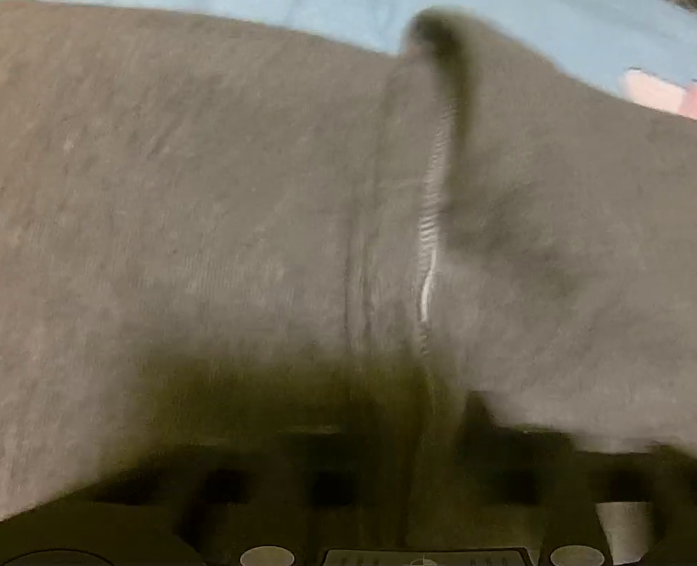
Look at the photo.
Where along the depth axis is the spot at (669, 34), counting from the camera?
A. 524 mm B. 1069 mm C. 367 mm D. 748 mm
C.
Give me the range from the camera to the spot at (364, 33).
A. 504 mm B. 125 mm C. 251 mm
C.
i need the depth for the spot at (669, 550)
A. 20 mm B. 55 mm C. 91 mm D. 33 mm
B.
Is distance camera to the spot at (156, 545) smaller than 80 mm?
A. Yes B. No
A.
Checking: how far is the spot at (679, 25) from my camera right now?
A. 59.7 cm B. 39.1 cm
B.
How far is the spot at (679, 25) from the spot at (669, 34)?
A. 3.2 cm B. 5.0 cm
B.
